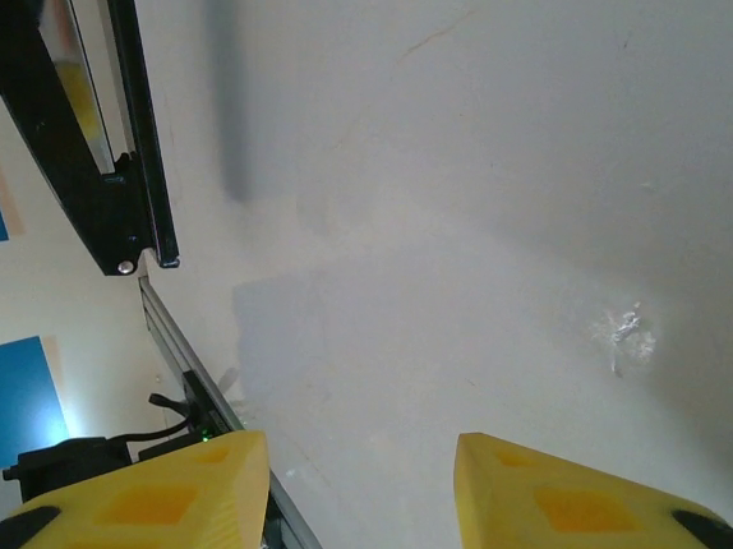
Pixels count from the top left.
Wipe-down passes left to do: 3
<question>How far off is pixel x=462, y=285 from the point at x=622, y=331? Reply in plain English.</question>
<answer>I'd say 43 mm.</answer>
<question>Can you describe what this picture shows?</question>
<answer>Two yellow gripper fingers reach over a mostly bare, pale surface with a small clear, crinkled scrap on it, beside a metal rail, a black frame and some black equipment with a cable.</answer>
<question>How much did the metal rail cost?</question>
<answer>I can't tell what the rail cost from a photo.</answer>
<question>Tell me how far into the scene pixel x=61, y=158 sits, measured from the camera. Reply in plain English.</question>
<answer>It's 188 mm away.</answer>
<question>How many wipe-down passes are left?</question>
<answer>There are 3 wipe-down passes left.</answer>
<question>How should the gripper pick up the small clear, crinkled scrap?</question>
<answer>Close the fingers gently and low to the surface, because it looks thin and light and could slip away.</answer>
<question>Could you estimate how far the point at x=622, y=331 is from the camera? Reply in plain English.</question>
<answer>The camera is 97 mm from the point at x=622, y=331.</answer>
